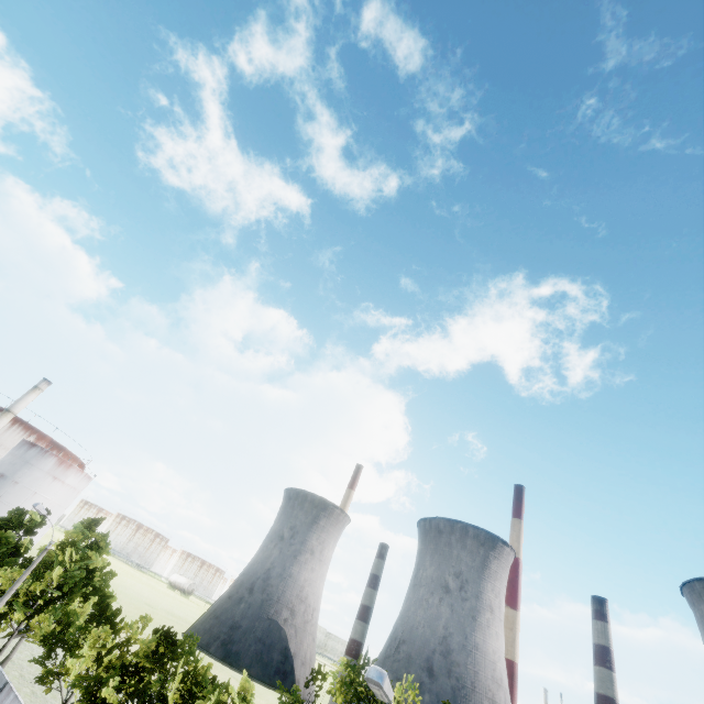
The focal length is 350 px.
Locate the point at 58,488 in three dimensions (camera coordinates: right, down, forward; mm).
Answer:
(-48407, 22614, 58125)

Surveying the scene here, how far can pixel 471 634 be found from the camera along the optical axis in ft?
234

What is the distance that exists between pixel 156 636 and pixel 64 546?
11.1 metres

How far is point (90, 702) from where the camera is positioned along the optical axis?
18.6 m

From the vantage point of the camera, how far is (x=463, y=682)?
65.1 m

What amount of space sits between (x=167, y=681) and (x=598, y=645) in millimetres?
84345

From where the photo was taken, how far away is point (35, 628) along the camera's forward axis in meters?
22.9

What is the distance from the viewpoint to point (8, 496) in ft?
176

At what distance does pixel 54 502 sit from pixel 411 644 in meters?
71.6

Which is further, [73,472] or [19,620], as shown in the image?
[73,472]

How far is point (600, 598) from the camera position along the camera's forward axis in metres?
73.0

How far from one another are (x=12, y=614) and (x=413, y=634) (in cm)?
7421

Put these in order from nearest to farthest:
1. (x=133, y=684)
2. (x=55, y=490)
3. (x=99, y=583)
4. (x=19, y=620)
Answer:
(x=133, y=684) < (x=19, y=620) < (x=99, y=583) < (x=55, y=490)

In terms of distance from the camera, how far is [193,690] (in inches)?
728

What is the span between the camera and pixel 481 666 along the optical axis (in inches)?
2675

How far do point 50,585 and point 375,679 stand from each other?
90.5 ft

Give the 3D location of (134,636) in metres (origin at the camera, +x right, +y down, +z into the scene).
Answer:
(-13.33, 17.44, 21.59)

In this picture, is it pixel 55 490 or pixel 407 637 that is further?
pixel 407 637

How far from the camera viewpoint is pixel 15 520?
31.8 m

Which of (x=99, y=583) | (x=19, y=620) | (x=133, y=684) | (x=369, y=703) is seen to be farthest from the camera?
(x=99, y=583)

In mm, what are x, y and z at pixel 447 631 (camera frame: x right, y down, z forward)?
(19294, 56765, 71375)

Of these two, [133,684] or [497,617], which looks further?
[497,617]

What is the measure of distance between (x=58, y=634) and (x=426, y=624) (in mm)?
73974
